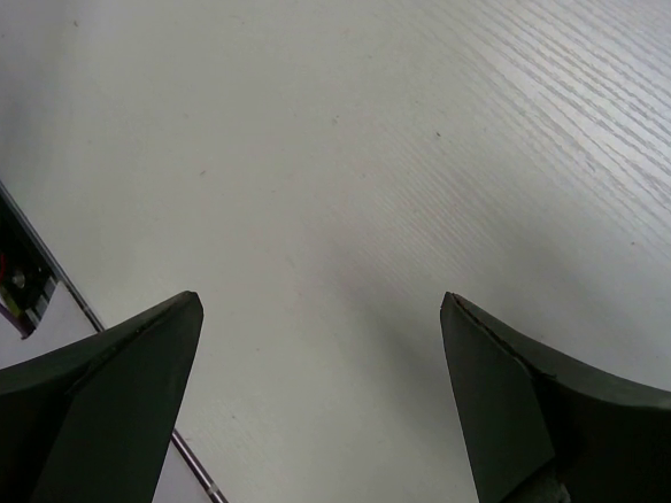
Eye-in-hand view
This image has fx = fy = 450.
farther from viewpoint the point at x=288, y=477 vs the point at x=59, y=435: the point at x=288, y=477
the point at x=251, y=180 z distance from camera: 0.330 meters
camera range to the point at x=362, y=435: 0.312 meters
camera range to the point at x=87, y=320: 0.443 meters
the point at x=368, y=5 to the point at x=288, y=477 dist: 0.340 meters
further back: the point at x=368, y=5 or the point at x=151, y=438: the point at x=368, y=5
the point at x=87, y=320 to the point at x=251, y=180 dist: 0.246 meters
